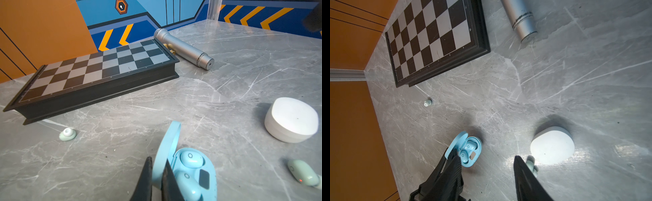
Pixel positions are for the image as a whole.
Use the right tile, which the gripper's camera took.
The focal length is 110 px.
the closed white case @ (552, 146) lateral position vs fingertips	right: 3.6 inches
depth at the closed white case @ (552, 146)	6.1 inches
